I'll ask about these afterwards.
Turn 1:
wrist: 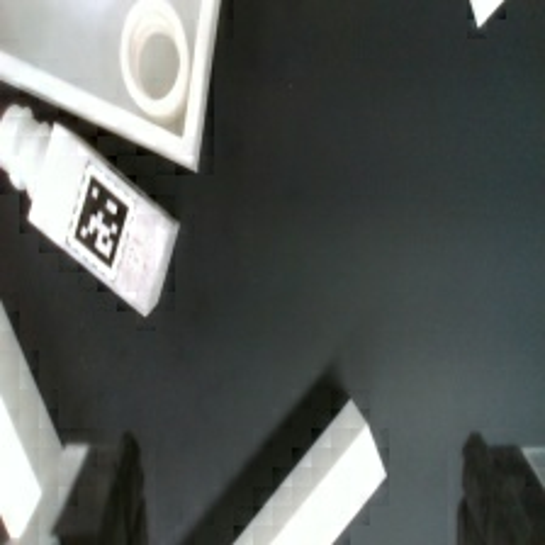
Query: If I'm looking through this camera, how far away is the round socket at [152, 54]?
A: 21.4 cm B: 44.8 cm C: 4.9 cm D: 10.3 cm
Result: A
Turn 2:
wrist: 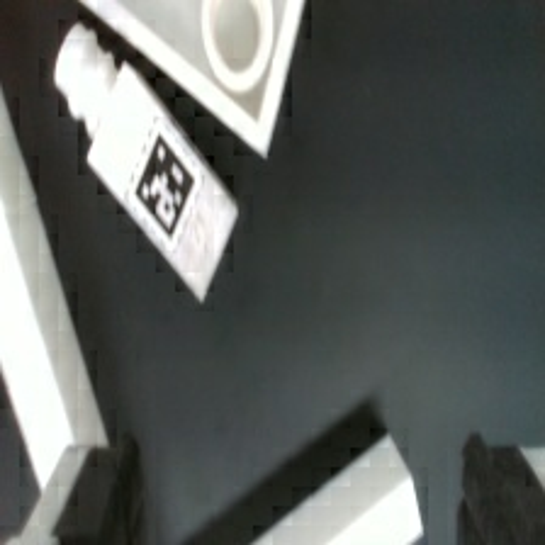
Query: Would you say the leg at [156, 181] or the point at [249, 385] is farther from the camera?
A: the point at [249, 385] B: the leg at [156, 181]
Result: A
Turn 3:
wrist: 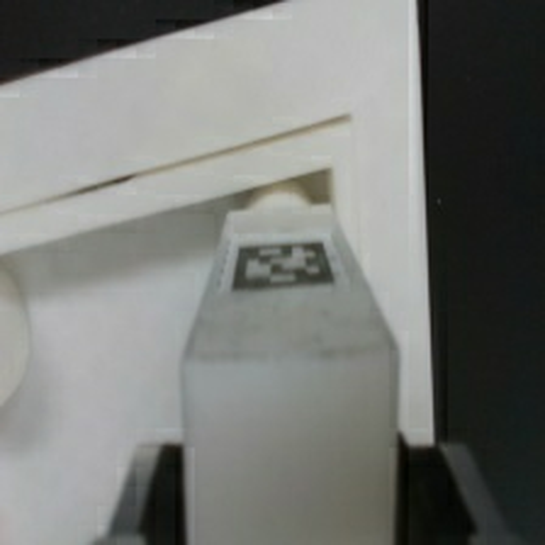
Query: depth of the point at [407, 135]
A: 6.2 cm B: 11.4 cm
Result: B
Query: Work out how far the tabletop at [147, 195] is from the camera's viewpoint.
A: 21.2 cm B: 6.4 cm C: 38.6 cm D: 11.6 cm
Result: D
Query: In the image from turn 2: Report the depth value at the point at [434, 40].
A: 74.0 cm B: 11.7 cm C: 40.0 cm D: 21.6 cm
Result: D
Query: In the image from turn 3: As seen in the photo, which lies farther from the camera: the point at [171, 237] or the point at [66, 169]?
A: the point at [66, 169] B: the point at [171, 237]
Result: B
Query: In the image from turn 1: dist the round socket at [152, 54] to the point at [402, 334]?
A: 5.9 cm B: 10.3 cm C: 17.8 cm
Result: C
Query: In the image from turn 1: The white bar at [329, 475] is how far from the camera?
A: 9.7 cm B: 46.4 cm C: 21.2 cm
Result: C
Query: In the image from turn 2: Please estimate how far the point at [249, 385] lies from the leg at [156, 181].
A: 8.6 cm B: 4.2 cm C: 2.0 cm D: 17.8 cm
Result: A
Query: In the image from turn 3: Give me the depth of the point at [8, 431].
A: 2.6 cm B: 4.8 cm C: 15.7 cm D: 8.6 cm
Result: C
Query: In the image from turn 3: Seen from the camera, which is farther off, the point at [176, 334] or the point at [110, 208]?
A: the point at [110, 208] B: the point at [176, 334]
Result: B
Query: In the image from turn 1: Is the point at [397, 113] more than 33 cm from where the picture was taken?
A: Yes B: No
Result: B
